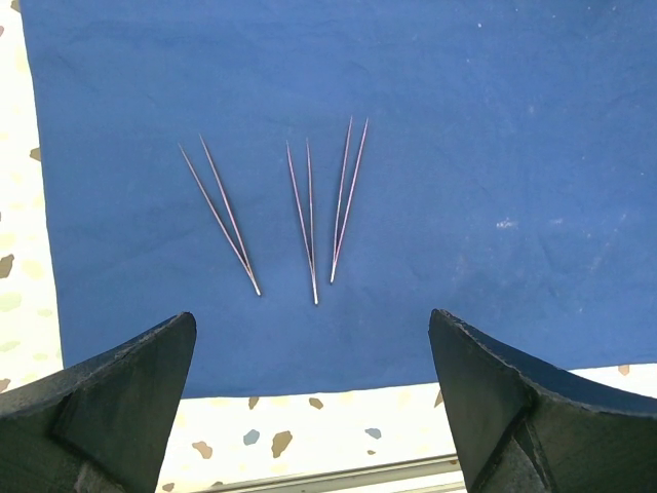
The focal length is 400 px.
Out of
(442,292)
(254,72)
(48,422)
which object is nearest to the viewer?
(48,422)

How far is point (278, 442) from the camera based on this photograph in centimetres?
33.8

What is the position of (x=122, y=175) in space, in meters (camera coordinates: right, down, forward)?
(-0.162, -0.057, 0.303)

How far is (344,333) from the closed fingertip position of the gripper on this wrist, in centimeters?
18.6

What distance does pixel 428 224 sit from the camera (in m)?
0.325

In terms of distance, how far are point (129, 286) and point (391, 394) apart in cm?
23.2

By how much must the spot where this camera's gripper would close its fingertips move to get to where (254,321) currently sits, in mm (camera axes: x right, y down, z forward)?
(-57, 33, 173)

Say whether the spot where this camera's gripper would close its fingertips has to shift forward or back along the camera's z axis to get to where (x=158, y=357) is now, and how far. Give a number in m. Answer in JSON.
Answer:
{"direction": "back", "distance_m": 0.033}

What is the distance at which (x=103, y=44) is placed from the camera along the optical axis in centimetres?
29.5

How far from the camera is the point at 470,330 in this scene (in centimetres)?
11.9

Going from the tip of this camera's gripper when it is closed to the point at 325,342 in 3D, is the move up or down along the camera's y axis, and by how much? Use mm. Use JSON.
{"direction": "down", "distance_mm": 51}

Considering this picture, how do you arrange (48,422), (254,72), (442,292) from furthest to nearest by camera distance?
(442,292)
(254,72)
(48,422)

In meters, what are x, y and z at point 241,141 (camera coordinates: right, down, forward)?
(-0.072, -0.084, 0.309)

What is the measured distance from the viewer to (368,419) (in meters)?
0.343

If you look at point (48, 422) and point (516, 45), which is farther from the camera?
point (516, 45)

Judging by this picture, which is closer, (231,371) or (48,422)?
(48,422)

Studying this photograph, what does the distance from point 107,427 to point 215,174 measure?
9.66 inches

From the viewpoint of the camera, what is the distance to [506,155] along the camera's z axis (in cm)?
32.7

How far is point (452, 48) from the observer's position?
31.9 cm

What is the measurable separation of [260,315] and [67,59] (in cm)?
24.0

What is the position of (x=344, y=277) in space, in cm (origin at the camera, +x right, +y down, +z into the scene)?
(0.7, 2.3, 32.4)

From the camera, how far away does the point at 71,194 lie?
30.1 centimetres

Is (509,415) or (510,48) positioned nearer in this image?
(509,415)

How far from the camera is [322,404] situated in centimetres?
33.8

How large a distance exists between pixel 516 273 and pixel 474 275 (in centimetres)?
3.7

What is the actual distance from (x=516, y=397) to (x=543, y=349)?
1.012ft

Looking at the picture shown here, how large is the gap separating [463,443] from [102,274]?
0.294 m
